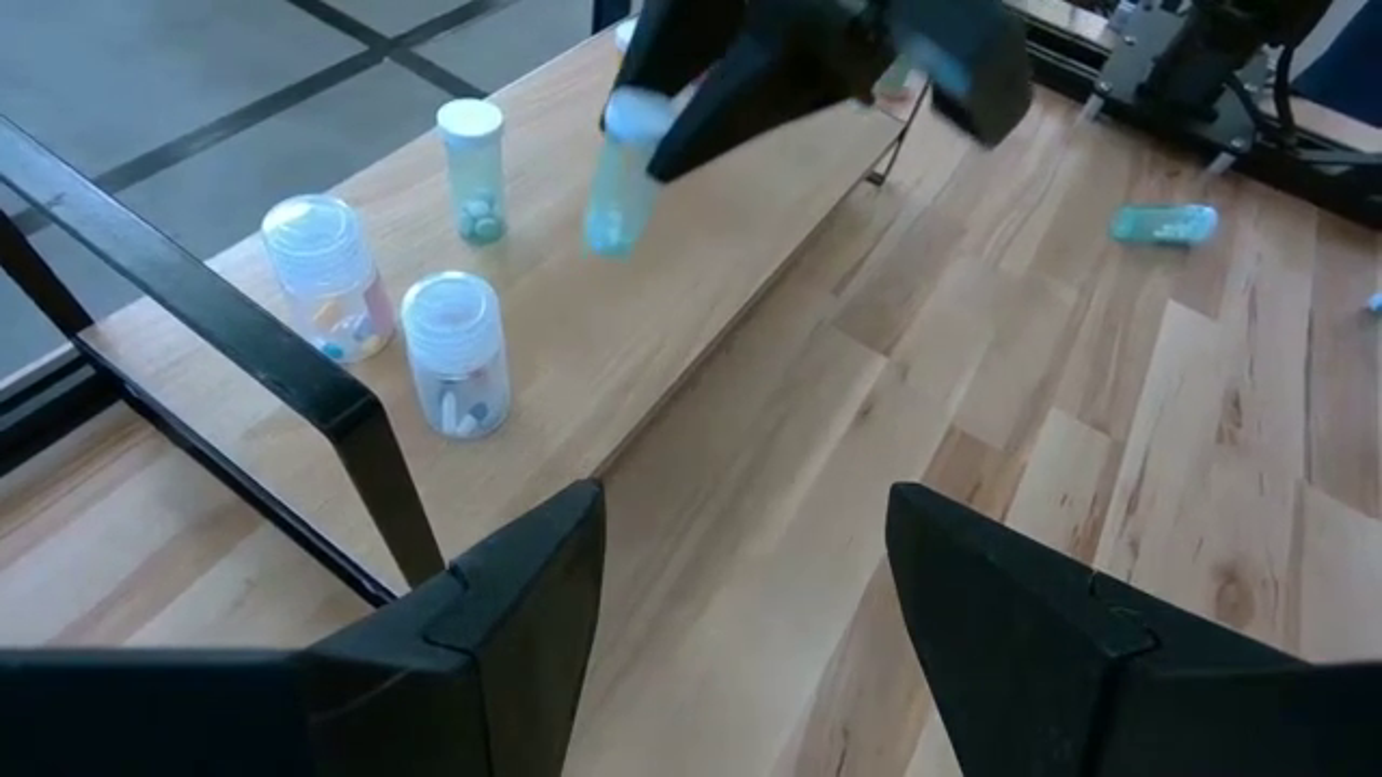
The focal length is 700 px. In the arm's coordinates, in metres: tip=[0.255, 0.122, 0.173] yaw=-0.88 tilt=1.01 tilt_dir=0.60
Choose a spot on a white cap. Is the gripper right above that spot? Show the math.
White cap: at (467, 117)
Spot straight below the gripper: (654, 747)
Error right in the picture ≈ -0.095 m
Error up in the picture ≈ 0.210 m
Picture right, in the arm's axes = (cos(yaw), sin(yaw)) = (cos(-0.88), sin(-0.88)) = (0.637, -0.771)
Picture up, in the arm's axes = (-sin(yaw), cos(yaw)) = (0.771, 0.637)
Move = error right · picture right + error up · picture up = -0.095 · (0.637, -0.771) + 0.210 · (0.771, 0.637) = (0.101, 0.207) m
Target = tip + move = (0.255, 0.122) + (0.101, 0.207) = (0.356, 0.329) m
Length of the move = √(0.101² + 0.207²) = 0.230 m
Lined up (within 0.02 m)? 0.230 ≥ 0.02, so no
